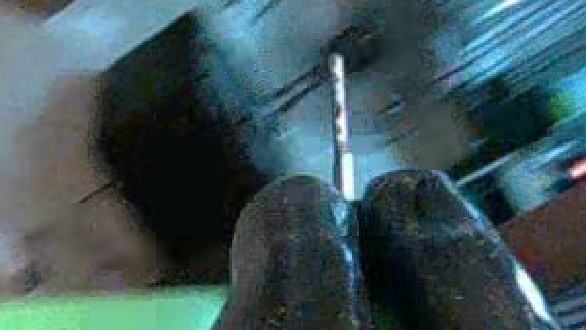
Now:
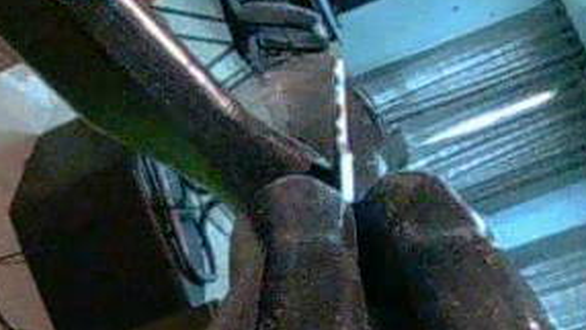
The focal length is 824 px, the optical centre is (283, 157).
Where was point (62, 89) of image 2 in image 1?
moved
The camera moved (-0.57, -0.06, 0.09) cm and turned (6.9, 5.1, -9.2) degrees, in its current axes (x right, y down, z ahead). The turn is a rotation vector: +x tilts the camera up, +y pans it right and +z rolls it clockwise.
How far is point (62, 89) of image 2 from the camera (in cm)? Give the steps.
In image 1: it moved, so can't triangulate
Depth ~ 12.0 cm
